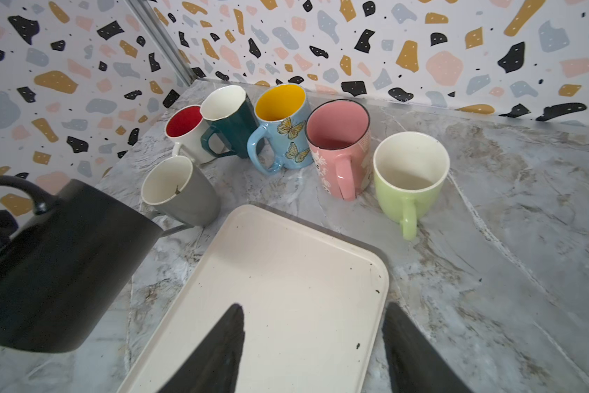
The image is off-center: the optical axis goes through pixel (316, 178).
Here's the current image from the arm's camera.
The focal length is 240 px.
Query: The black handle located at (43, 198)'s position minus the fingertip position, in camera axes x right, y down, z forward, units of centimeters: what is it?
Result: [-18.8, -3.9, 7.0]
